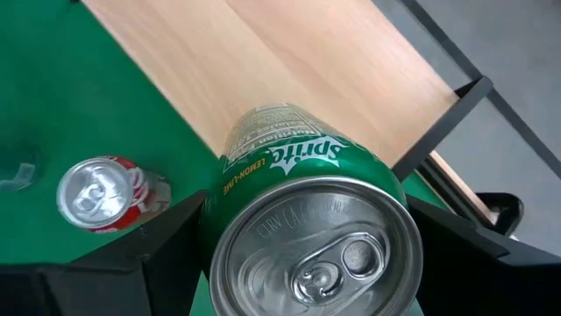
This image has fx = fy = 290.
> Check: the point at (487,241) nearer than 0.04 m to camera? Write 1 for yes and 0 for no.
0
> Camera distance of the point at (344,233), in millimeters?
The point at (344,233) has a depth from the camera of 67 mm.
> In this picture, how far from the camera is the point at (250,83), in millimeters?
The camera is separated from the point at (250,83) by 230 mm.
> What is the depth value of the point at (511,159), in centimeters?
The point at (511,159) has a depth from the camera of 137.1 cm.
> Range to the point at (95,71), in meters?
From the lens, the point at (95,71) is about 0.356 m away.
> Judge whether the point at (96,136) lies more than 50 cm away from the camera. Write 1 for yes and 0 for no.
0
